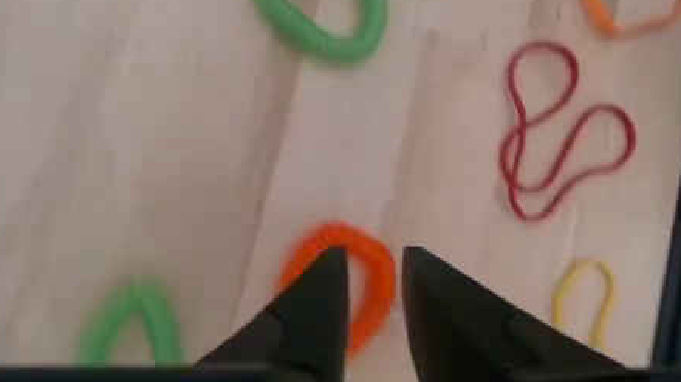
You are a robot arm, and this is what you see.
depth check: the surface at 564,308 vs the surface at 304,201, which is farther
Use a full sentence.
Of the pair the surface at 564,308 and the surface at 304,201, the one farther out is the surface at 564,308.
For this photo, is the surface at 17,266 or the surface at 522,248 closer to the camera? Use a full sentence.
Checking the surface at 17,266 against the surface at 522,248, the one with less depth is the surface at 17,266.
Estimate how far from the lens the surface at 219,314 is. Use a full sentence.
The z-distance from the camera to the surface at 219,314 is 176 mm.
depth of the surface at 528,13
Use a full sentence.
The distance between the camera and the surface at 528,13 comes out to 220 mm.
The surface at 304,201 is how far from the surface at 219,314? Use a full sentence.
The actual distance between the surface at 219,314 and the surface at 304,201 is close to 50 mm.
distance camera the surface at 649,331
Use a full sentence.
The surface at 649,331 lies at roughly 236 mm from the camera.
